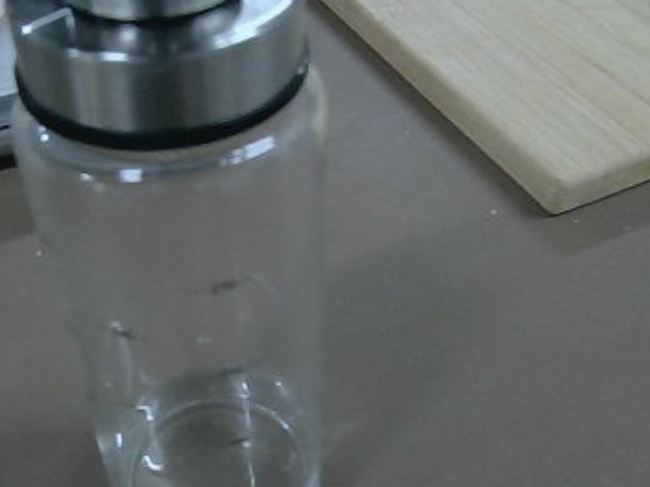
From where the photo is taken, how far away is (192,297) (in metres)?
0.16

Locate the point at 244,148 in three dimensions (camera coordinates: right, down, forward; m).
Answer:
(-0.014, -0.016, 0.144)

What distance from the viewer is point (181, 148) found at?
0.457ft

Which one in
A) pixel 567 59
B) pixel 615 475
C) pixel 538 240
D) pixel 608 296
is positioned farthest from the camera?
pixel 567 59

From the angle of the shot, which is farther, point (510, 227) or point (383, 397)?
point (510, 227)

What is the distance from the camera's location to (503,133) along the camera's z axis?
36.0 centimetres

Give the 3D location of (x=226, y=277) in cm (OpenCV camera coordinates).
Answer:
(-1.9, 0.6, 16.0)

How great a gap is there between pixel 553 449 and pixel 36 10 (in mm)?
204

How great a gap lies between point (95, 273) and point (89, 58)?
0.142 ft

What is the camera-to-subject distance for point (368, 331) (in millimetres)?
303

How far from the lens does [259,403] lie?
187mm

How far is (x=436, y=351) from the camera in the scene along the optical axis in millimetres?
297

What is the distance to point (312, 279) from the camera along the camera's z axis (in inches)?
7.29

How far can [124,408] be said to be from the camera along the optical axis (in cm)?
18.3

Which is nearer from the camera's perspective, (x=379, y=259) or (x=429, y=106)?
(x=379, y=259)

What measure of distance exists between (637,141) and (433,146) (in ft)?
0.26

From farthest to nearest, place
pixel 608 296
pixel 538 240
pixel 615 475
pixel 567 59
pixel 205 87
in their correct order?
pixel 567 59 > pixel 538 240 > pixel 608 296 > pixel 615 475 > pixel 205 87

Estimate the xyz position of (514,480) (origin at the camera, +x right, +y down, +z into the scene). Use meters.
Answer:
(0.057, 0.072, 0.261)

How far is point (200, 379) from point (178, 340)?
0.49 inches

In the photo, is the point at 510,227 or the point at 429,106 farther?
the point at 429,106

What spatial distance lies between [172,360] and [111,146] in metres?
0.05

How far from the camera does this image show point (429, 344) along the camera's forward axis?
0.30 metres

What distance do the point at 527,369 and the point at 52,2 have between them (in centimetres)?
20.7
